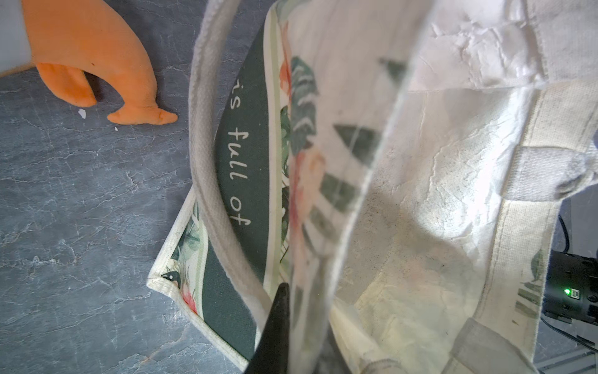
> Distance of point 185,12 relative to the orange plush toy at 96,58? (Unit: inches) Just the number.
4.8
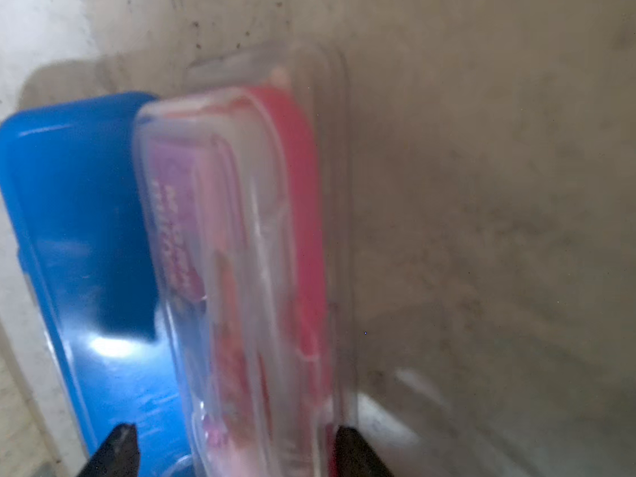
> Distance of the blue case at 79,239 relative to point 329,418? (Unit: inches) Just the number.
2.8
